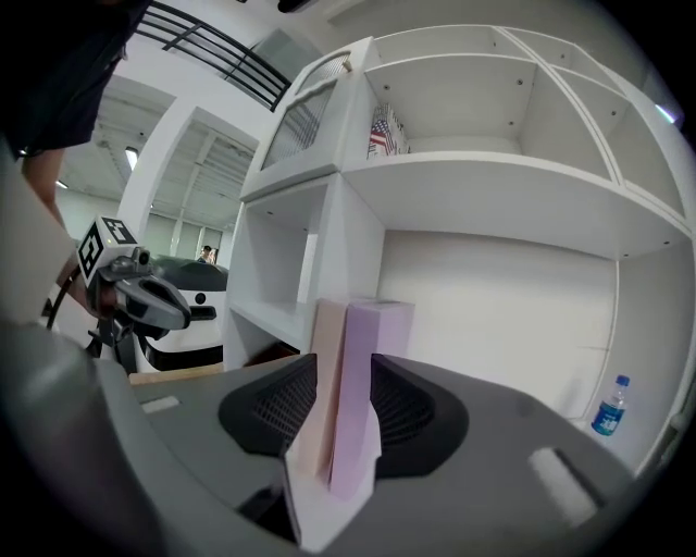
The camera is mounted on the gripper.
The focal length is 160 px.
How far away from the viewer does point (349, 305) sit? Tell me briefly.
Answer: 0.175 m from the camera.
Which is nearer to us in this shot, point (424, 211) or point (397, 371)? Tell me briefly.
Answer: Closer: point (397, 371)
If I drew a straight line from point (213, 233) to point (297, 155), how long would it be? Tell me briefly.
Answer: Close to 6.441 m.
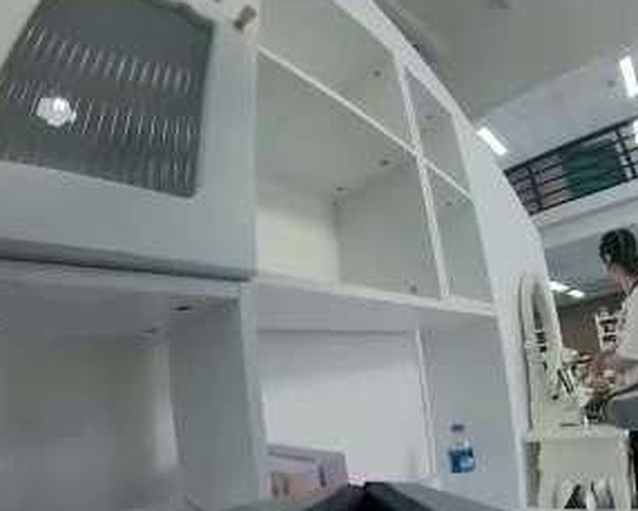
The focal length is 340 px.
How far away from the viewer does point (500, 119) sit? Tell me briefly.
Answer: 4.701 m from the camera.
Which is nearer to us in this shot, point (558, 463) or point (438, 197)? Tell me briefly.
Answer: Closer: point (438, 197)
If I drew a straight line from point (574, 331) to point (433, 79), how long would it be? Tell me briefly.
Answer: Close to 5.332 m.
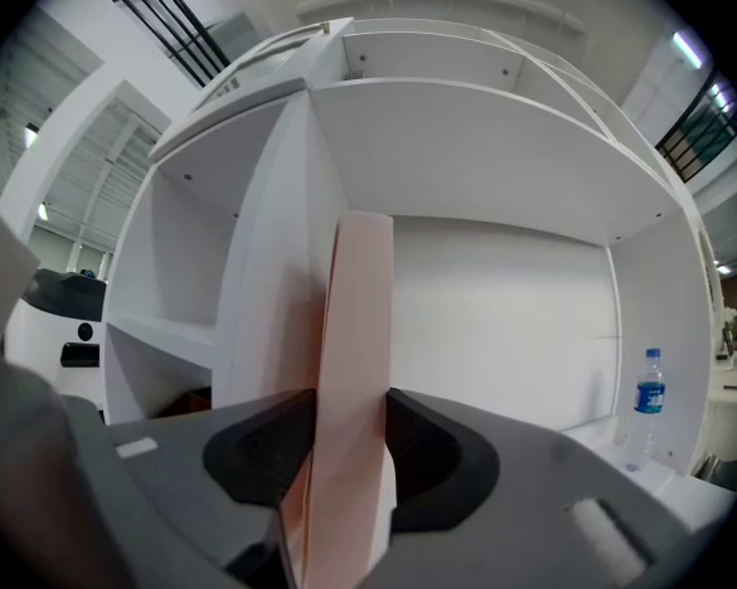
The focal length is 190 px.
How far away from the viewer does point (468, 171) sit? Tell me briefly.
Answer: 0.233 m from the camera.
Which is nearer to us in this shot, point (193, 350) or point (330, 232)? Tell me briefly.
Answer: Closer: point (193, 350)
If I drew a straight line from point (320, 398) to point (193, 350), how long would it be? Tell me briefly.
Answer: Close to 0.085 m.
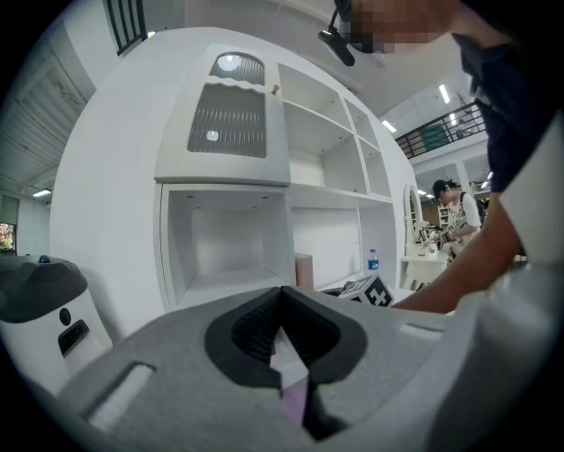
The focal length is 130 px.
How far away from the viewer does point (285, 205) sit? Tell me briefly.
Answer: 0.321 m from the camera.
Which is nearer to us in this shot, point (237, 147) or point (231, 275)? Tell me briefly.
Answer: Closer: point (237, 147)
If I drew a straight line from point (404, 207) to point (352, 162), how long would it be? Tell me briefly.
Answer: Close to 1.310 m.
